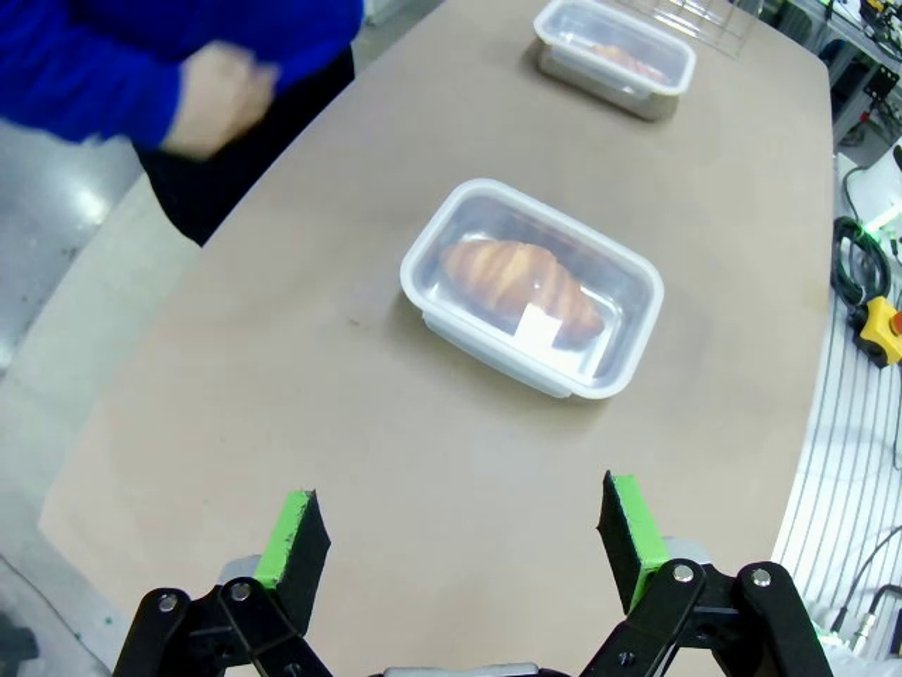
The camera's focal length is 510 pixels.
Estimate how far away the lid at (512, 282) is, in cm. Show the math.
Actual size ≈ 19.6 cm
Edges: (420, 234), (641, 349)
Apparent size = √((641 - 420)² + (349 - 234)²) = 249 px
Depth = focal length · actual size / apparent size = 510 · 19.6 / 249 = 40.1 cm
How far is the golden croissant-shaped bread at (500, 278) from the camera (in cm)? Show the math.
Actual size ≈ 13.3 cm
Edges: (442, 262), (595, 306)
Apparent size = √((595 - 442)² + (306 - 262)²) = 159 px
Depth = focal length · actual size / apparent size = 510 · 13.3 / 159 = 42.7 cm
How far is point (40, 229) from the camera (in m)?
1.470
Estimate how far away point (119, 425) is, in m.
0.375
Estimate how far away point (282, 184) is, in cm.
47.1
